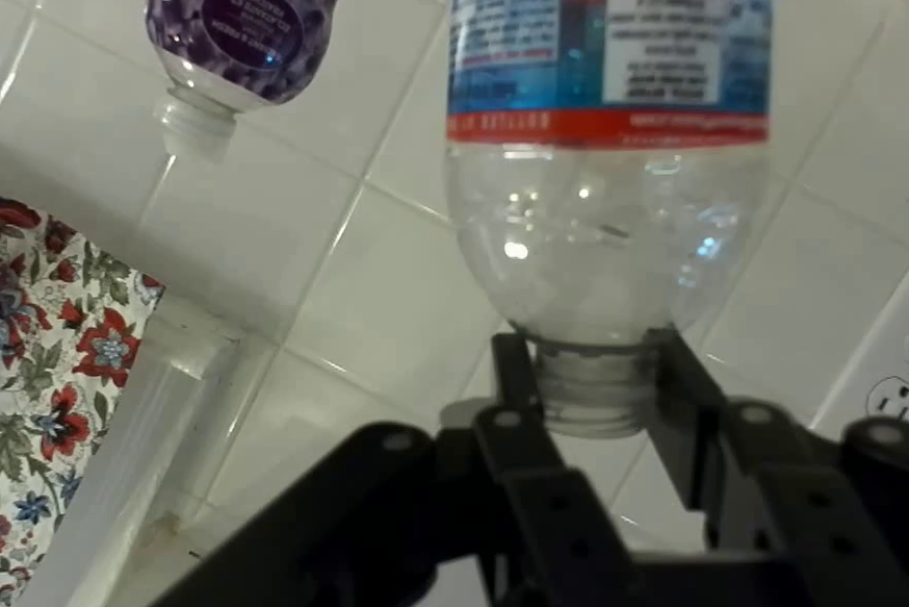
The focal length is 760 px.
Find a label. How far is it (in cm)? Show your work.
Pixel: (609, 7)
Edge pixels: (450, 27), (771, 27)
Span in pixels = 771 - 450 = 321 px
Real span ≈ 5.8 cm
Depth = focal length · real span / span in pixels = 760 · 5.8 / 321 = 13.7 cm
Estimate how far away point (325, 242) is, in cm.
44.8
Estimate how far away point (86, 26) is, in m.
0.45
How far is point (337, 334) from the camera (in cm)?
45.3
